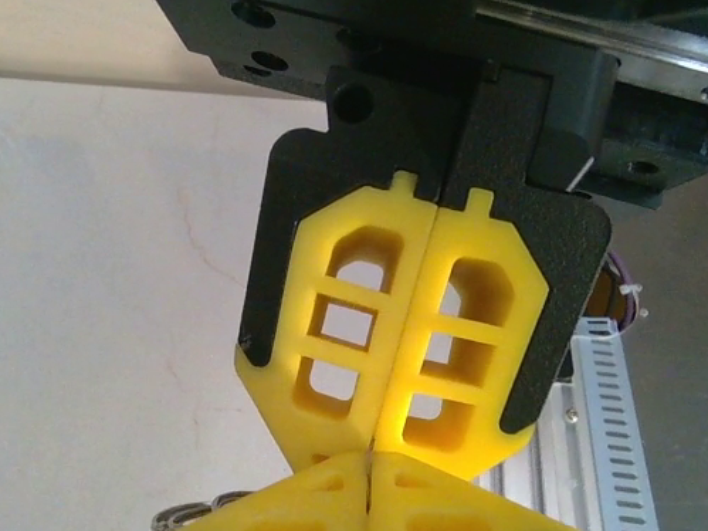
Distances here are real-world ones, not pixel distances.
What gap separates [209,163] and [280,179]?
60.2 centimetres

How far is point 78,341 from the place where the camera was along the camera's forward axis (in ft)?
1.638

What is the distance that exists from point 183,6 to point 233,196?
0.544 metres

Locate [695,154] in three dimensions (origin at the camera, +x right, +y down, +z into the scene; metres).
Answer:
(0.063, -0.021, 0.102)

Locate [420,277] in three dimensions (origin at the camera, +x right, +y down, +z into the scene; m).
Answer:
(0.010, 0.002, 0.087)

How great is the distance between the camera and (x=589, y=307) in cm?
51.8

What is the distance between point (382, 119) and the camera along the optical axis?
86 mm

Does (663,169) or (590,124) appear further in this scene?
(663,169)

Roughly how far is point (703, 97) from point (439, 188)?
0.160ft

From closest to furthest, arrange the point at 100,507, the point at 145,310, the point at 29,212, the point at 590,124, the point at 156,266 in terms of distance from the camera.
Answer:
1. the point at 590,124
2. the point at 100,507
3. the point at 145,310
4. the point at 156,266
5. the point at 29,212

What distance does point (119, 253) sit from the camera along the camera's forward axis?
0.567 m

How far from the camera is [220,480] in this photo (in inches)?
16.42

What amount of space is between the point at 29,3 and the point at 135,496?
0.653 meters

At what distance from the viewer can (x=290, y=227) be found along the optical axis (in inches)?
3.46

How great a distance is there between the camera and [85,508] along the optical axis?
404 mm

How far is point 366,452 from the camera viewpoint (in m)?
0.093

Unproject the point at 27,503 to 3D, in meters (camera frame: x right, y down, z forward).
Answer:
(-0.241, 0.175, 0.407)

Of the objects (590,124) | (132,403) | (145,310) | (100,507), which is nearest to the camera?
(590,124)

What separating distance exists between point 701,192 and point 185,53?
2.171 ft

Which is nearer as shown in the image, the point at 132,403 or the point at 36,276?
the point at 132,403

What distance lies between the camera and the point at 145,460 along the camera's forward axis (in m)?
0.427

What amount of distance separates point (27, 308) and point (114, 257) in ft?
0.297

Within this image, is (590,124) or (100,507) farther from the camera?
(100,507)
